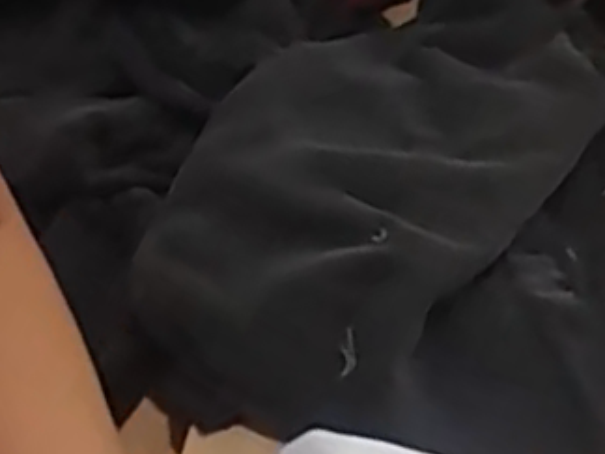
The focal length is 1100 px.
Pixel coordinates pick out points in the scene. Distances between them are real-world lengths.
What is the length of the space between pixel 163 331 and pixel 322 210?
0.091m

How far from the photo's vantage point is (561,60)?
2.025 ft

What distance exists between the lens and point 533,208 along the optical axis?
0.531 meters

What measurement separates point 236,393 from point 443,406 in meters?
0.089

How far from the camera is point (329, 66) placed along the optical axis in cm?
60.5

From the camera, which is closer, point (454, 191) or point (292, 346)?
point (292, 346)

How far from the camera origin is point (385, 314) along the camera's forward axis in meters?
0.477

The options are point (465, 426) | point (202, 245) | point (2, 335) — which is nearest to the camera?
point (2, 335)

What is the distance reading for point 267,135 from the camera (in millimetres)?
544

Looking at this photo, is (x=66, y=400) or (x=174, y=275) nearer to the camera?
(x=66, y=400)

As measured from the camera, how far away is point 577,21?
2.248ft

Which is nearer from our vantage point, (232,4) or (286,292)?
(286,292)

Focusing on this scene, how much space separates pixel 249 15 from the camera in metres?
0.685

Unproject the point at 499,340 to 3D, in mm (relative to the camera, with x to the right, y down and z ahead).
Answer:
(83, 48, 467)

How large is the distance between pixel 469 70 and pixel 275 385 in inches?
9.42

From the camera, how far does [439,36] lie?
2.089ft

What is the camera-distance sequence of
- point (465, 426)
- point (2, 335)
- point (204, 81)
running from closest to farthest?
point (2, 335)
point (465, 426)
point (204, 81)

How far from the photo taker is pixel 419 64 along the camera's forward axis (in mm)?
627

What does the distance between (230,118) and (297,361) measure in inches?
5.57

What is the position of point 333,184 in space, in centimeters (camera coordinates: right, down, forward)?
(1.5, -2.1, 52.7)

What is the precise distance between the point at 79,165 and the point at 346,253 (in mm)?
180

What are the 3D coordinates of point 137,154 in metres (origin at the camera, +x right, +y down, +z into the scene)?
(-0.089, -0.039, 0.593)

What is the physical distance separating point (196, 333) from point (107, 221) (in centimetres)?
12.0
